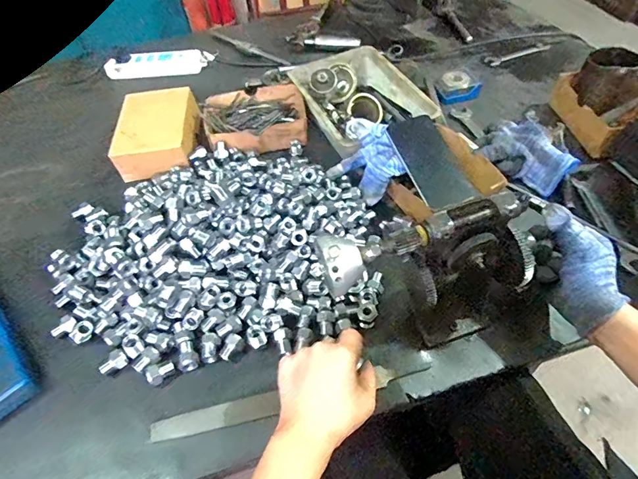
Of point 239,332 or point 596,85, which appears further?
point 596,85

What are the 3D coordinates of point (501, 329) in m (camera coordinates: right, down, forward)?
(0.212, 0.104, 0.466)

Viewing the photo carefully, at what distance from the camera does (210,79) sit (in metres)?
0.889

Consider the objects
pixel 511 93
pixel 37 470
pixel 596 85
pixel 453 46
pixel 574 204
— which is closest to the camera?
pixel 37 470

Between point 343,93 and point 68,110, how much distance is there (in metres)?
0.569

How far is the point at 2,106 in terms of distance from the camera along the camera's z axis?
862 mm

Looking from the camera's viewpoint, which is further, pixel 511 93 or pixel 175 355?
pixel 511 93

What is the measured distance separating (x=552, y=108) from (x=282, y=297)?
59.5cm

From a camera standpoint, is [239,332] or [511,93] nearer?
[239,332]

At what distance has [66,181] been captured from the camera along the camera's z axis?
2.293 feet

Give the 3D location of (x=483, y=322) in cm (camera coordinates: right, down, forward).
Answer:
(19.2, 9.7, 46.9)

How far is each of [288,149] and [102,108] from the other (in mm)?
430

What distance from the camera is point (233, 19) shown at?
2215mm

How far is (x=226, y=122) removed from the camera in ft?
2.311

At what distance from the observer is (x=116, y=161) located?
2.111ft

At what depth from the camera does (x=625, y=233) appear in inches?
21.11

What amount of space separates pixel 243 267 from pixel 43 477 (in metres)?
0.290

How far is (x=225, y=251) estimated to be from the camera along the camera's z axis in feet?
1.679

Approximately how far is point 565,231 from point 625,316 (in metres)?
0.096

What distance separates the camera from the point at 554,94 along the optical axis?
713mm

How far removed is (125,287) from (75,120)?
0.512 meters

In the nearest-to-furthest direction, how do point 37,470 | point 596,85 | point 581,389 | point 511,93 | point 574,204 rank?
point 37,470 → point 574,204 → point 596,85 → point 511,93 → point 581,389

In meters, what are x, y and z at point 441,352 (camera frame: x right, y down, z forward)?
(0.141, 0.130, 0.460)
